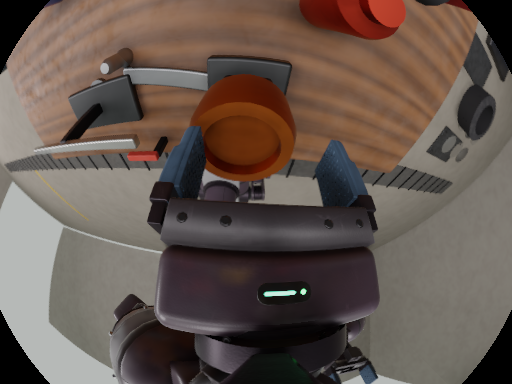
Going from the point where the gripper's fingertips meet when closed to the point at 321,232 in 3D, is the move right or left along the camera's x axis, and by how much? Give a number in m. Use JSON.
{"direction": "right", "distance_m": 0.020}

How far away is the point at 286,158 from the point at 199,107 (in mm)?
96

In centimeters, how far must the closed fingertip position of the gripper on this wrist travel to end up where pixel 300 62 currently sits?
18.5

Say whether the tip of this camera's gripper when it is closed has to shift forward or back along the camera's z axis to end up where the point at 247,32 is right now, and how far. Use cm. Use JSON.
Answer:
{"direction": "forward", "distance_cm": 3.2}

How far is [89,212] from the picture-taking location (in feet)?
8.923

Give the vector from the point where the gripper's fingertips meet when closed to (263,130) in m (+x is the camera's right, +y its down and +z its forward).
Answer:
(0.000, -0.026, 0.028)

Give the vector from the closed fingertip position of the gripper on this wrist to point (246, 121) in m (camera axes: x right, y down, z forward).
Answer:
(-0.016, -0.032, 0.020)

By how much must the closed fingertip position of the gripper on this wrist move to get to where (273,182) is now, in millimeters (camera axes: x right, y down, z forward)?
(181, -69, 1688)

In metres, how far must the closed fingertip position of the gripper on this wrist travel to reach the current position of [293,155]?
0.255

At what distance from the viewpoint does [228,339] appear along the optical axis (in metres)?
0.040

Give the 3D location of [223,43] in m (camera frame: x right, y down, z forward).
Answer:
(-0.046, -0.210, 0.172)

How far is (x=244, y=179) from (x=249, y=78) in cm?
11.1

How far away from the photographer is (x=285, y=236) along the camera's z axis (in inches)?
2.48

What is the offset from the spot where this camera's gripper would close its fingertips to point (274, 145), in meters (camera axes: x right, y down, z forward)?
(0.012, -0.016, 0.044)

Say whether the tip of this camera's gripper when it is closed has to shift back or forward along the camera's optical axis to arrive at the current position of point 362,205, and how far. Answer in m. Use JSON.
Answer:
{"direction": "back", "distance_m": 0.045}

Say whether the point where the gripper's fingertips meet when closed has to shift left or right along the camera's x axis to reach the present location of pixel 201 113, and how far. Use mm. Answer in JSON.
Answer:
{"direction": "left", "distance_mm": 52}

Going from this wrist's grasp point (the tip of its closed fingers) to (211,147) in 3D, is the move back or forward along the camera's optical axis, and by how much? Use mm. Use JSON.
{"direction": "forward", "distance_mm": 45}

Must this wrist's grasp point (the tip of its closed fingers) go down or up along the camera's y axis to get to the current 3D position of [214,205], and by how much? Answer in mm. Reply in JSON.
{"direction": "down", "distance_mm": 38}

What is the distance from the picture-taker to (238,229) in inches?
2.46

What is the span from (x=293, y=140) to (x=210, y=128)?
0.079 meters
